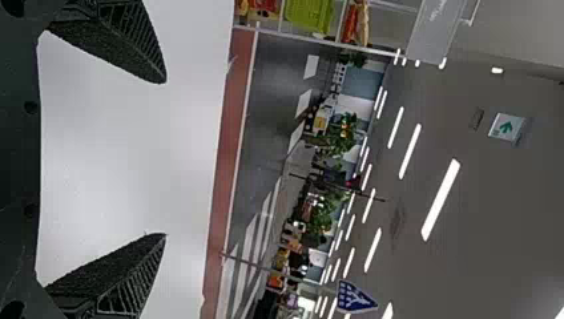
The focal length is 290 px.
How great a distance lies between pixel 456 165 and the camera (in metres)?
3.872

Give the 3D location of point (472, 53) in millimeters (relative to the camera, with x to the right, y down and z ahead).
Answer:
(1257, -690, 1880)

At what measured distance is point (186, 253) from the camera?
56.2cm

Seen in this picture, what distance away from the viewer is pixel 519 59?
67.55 inches

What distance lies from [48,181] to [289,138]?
6.302 metres

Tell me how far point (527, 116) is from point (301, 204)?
8565mm

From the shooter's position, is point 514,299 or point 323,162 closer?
point 514,299

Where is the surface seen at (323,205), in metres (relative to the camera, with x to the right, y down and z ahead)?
(1.614, 1.827, 11.180)

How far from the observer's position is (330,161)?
10.786m

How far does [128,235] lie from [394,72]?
484.80 inches

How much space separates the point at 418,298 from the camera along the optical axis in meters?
4.070

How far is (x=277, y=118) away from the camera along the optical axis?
493.0 cm

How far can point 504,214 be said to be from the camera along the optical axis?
8.862 ft

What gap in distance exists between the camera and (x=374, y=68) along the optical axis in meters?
12.117

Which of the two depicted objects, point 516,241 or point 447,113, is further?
point 447,113

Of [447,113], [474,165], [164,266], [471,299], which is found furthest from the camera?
[447,113]

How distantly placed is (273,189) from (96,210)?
19.557 feet

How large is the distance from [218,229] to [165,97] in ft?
10.713

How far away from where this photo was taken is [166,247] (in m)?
0.473

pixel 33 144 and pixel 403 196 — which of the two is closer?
pixel 33 144

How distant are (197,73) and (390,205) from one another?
7044mm

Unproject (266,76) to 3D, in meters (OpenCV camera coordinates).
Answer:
(-0.199, -1.051, 3.693)

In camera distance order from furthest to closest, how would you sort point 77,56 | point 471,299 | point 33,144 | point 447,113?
1. point 447,113
2. point 471,299
3. point 77,56
4. point 33,144
